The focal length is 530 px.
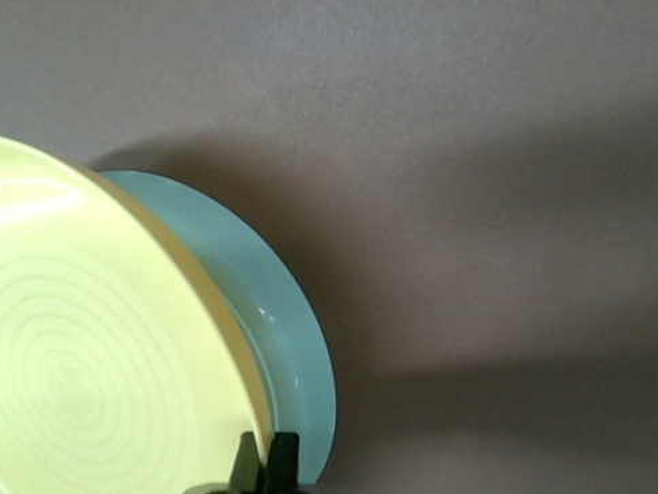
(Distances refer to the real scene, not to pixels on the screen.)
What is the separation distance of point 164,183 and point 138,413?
0.085 metres

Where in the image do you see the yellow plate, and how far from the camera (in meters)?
(48, 355), 0.189 meters

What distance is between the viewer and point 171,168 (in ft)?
0.652

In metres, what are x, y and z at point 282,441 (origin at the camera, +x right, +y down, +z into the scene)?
(-0.013, 0.056, 0.147)

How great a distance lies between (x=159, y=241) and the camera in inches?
5.35

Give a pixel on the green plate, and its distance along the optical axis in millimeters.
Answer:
(291, 341), 190 millimeters

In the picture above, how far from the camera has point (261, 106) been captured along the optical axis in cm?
18.2

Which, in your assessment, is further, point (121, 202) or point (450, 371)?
point (450, 371)

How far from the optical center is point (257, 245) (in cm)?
19.3

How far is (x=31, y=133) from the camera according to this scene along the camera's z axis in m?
0.216

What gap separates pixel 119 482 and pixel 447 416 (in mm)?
126

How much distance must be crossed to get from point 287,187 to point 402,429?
3.90 inches

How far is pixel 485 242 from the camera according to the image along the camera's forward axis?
6.69 inches

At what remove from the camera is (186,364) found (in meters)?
0.165

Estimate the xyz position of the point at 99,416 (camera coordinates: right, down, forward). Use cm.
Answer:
(-8.5, 6.3, 18.7)

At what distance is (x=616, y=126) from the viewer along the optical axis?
0.152 m

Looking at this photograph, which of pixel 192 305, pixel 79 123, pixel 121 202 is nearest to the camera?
pixel 121 202

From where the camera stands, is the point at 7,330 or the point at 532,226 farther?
the point at 7,330
